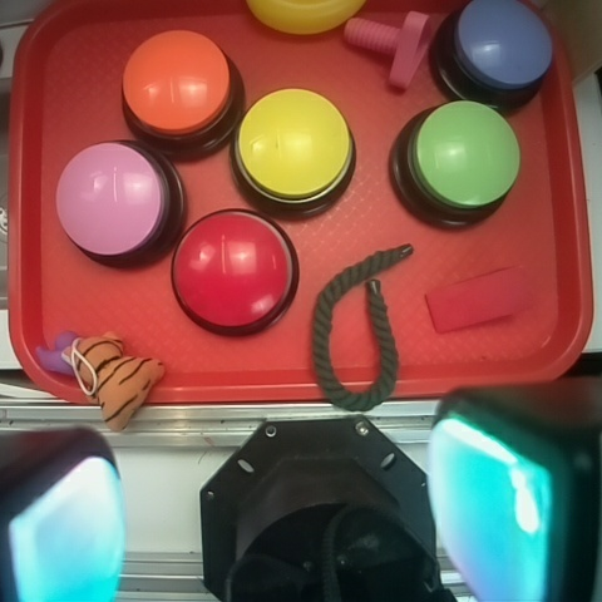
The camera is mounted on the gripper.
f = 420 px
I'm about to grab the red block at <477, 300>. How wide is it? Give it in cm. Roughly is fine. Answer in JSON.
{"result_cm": 3}

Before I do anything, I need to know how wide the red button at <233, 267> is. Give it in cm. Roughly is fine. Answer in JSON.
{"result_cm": 8}

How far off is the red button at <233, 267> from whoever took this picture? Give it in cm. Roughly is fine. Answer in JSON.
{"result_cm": 26}

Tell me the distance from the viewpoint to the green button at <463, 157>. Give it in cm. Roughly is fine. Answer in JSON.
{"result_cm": 26}

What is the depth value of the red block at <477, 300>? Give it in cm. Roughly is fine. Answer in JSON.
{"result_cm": 28}

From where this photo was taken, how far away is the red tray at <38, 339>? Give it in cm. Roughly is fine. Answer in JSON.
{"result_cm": 29}

